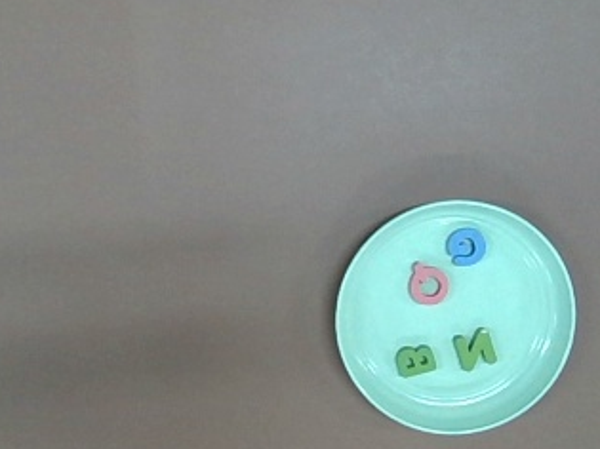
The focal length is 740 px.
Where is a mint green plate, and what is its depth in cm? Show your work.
Pixel: (456, 312)
Endpoints: (336, 316), (574, 316)
Apparent size = 574 - 336 = 238 px
Actual size ~ 19.7 cm
Depth = focal length * actual size / apparent size = 740 * 19.7 / 238 = 61.3 cm
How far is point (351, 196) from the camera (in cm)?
62.0
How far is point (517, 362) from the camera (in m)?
0.63
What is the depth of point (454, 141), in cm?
61.3
